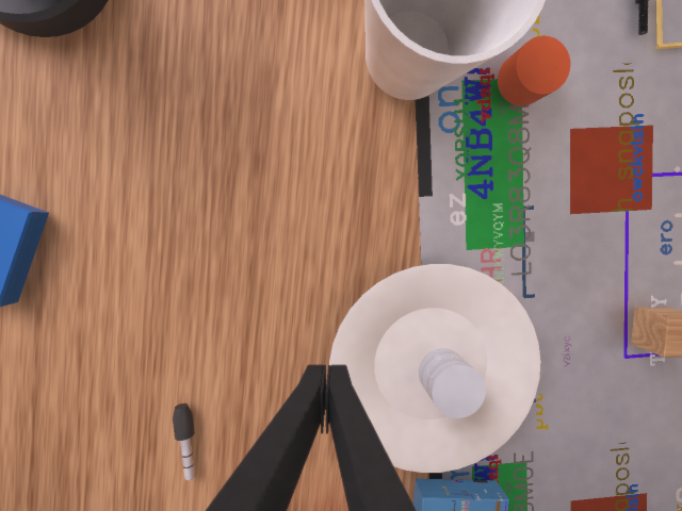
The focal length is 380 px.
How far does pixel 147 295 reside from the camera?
249 millimetres

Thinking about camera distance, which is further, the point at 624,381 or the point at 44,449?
the point at 624,381

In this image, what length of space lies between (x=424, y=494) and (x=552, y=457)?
0.329 feet

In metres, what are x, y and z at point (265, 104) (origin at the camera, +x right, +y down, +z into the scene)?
(-0.048, -0.096, 0.243)

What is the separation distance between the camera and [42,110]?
0.235 meters

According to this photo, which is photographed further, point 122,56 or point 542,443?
point 542,443

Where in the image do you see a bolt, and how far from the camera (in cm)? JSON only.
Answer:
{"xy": [643, 16], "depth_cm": 24.8}

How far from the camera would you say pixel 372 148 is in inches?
9.83

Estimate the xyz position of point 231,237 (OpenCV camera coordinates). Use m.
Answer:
(-0.071, -0.011, 0.249)

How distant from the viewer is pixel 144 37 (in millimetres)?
235

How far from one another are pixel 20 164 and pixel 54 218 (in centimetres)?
3.8

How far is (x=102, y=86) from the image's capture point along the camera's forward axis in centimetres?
23.6

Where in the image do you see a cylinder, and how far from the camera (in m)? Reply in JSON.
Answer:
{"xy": [452, 383], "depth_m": 0.230}

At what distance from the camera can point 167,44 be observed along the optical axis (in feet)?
0.775

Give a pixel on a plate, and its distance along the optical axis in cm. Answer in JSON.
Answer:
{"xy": [423, 327], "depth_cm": 25.8}

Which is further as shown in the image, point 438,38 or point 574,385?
point 574,385

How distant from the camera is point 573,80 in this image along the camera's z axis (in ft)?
0.833

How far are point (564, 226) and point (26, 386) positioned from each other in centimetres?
37.2

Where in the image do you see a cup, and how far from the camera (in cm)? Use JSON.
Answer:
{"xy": [438, 34], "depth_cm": 24.2}

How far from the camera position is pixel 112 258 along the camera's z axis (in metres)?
0.245

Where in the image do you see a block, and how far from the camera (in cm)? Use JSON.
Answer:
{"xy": [658, 330], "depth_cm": 25.1}

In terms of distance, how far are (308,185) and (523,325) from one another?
0.550ft

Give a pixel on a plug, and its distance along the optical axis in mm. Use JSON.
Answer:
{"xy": [184, 434], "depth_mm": 246}
